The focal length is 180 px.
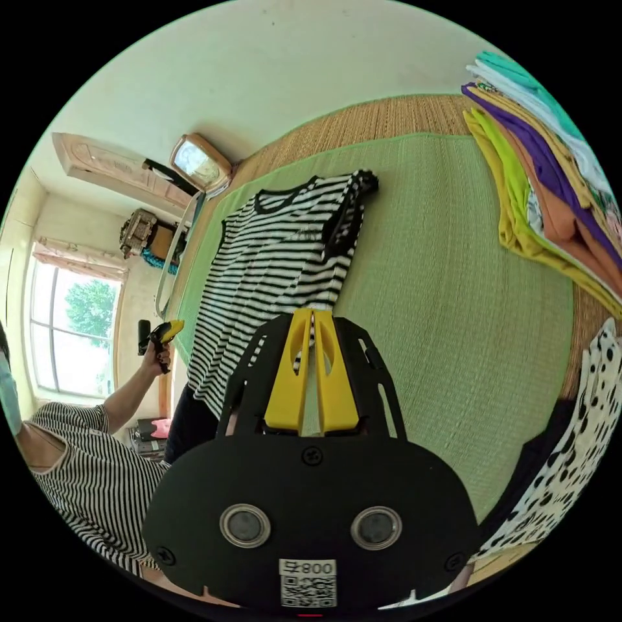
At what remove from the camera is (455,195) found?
183 mm

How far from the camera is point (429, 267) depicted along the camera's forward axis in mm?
203

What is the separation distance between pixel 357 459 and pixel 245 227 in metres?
0.58

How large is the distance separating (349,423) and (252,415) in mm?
36

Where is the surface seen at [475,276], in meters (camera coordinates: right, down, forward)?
(0.196, -0.046, 0.166)

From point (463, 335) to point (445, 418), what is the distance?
10.0 centimetres

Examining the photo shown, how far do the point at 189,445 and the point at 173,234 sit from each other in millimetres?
2485

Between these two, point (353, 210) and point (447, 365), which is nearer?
point (447, 365)

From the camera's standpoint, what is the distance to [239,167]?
688 millimetres

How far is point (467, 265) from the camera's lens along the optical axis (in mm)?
173

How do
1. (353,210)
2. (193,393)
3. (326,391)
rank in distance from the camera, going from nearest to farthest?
(326,391)
(353,210)
(193,393)

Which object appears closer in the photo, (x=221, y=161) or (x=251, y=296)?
(x=251, y=296)

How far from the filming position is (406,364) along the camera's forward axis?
0.20m

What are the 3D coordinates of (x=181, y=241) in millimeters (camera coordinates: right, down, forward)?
(-1680, -907, 1819)

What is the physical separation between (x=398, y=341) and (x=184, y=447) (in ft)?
2.19

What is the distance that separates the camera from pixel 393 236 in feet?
0.78

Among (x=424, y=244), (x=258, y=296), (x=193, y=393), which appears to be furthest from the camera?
(x=193, y=393)

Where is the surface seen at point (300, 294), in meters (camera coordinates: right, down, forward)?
(-0.024, -0.033, 0.297)

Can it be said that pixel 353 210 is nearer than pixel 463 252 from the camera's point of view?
No

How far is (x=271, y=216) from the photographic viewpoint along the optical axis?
1.375 feet

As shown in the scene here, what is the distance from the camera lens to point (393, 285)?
22.8 cm

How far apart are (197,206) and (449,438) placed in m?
1.46

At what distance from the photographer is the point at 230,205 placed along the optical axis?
615 millimetres
